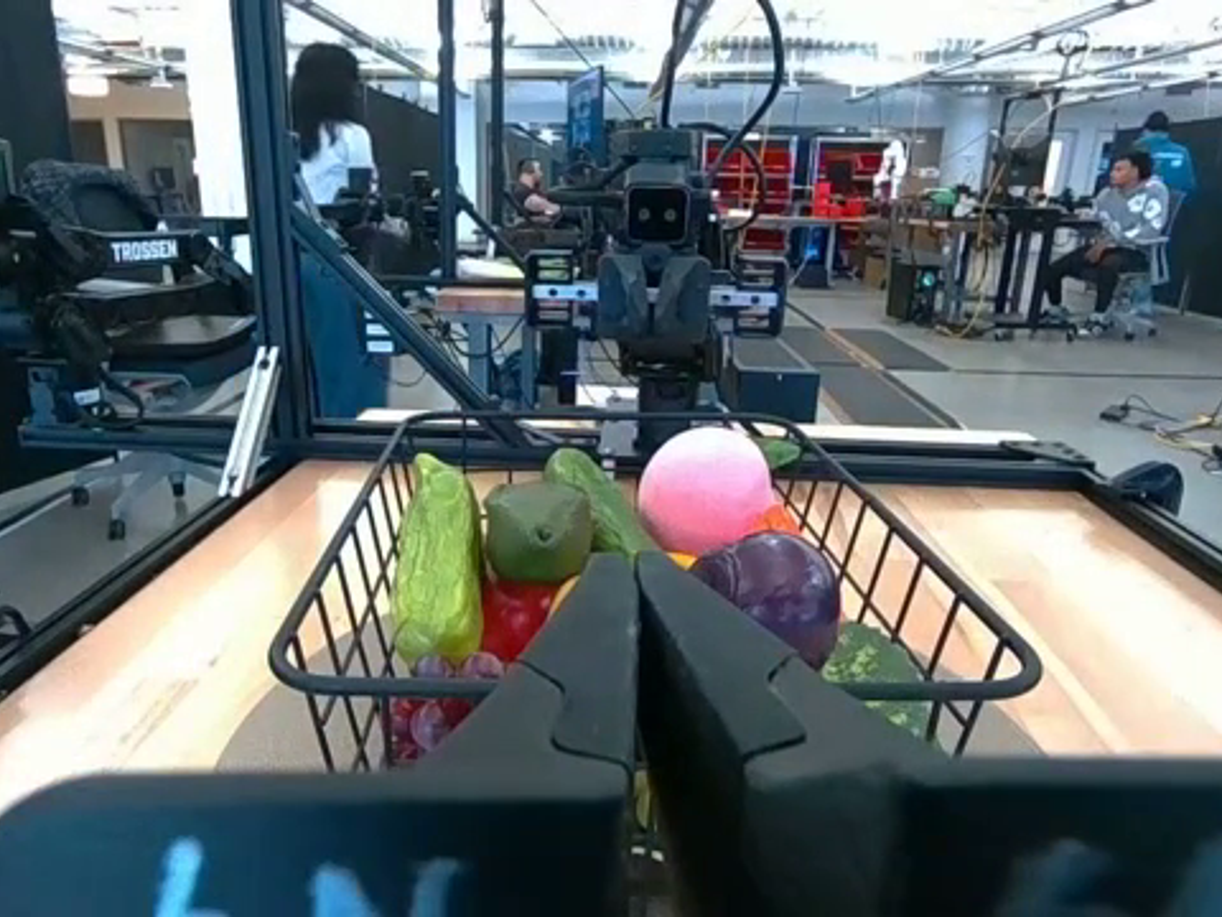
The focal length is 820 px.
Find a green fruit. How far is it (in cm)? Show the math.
Location: (540, 526)
Opposite edges: (488, 529), (592, 535)
Size in the image = √((592 − 488)² + (535 − 529)²) = 104 px
True size ≈ 4.7 cm
Distance from the camera = focal length × true size / size in the image = 820 × 4.7 / 104 = 37.1 cm
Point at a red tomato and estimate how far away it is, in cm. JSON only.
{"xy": [518, 602], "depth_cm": 36.8}
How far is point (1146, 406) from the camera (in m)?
4.33
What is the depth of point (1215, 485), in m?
3.53
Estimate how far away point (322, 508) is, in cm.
68.6
